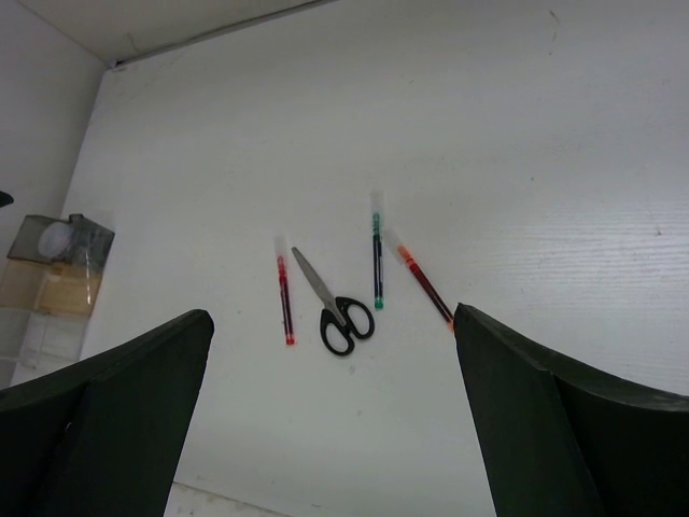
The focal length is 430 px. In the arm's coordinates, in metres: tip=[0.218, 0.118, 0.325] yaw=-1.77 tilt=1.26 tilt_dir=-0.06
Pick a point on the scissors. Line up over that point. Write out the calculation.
Scissors: at (336, 315)
Where the gripper would land: (474, 380)
Error right in the picture ~ -0.143 m
Error up in the picture ~ 0.078 m
Picture right, in the arm's axes = (cos(yaw), sin(yaw)) = (cos(-1.77), sin(-1.77)) = (-0.198, -0.980)
Picture up, in the arm's axes = (-sin(yaw), cos(yaw)) = (0.980, -0.198)
Move = error right * picture right + error up * picture up = -0.143 * (-0.198, -0.980) + 0.078 * (0.980, -0.198) = (0.105, 0.125) m
Target = tip + move = (0.218, 0.118) + (0.105, 0.125) = (0.323, 0.243) m
Length of the move = sqrt(0.105**2 + 0.125**2) = 0.163 m
Lined up to begin with (within 0.02 m)? 0.163 >= 0.02, so no
